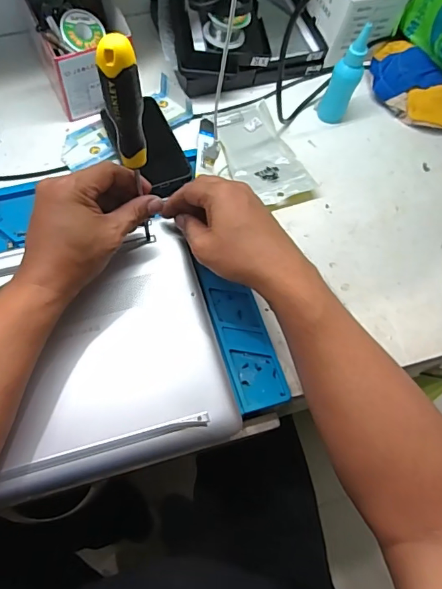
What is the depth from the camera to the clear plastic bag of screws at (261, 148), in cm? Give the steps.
Opposite edges: (229, 114), (287, 205)
Physical size parallel to the image plane ≈ 13.8 cm
Size in pixels = √((287 - 229)² + (205 - 114)²) = 108 px
Focal length ≈ 440 px
Depth = focal length × physical size / size in pixels = 440 × 13.8 / 108 = 56.2 cm
